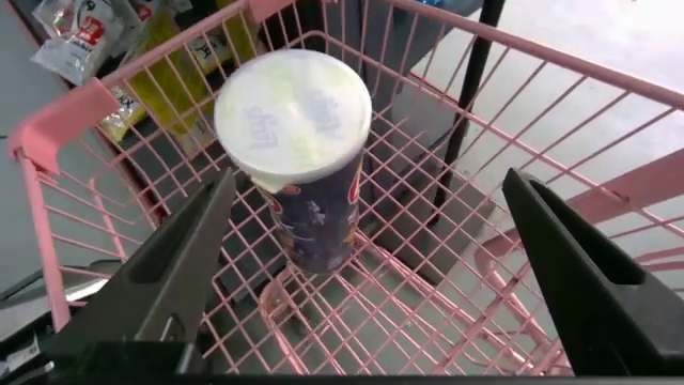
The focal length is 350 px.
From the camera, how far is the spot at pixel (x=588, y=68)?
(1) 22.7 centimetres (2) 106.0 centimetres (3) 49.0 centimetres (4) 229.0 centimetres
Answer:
(1) 22.7 centimetres
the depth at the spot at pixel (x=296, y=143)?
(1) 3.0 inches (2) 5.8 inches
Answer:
(2) 5.8 inches
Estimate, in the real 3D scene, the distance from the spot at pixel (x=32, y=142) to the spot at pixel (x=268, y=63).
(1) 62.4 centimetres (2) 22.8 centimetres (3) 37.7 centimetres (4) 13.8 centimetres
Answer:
(2) 22.8 centimetres
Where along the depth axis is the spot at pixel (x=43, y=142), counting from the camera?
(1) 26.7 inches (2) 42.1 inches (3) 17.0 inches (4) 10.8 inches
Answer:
(4) 10.8 inches
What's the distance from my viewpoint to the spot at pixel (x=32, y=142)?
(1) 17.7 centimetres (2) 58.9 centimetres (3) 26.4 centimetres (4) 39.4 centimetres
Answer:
(3) 26.4 centimetres
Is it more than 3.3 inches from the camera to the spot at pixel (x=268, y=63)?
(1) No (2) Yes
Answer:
(2) Yes
